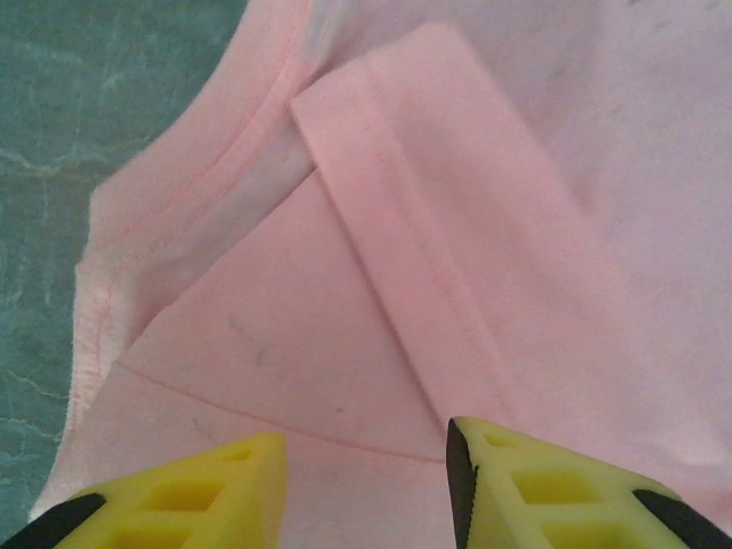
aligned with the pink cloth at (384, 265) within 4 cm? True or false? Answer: True
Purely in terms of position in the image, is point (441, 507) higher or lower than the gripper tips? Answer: Lower
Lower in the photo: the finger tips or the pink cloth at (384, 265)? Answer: The finger tips
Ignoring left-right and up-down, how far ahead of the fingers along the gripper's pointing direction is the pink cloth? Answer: Approximately 5.5 cm
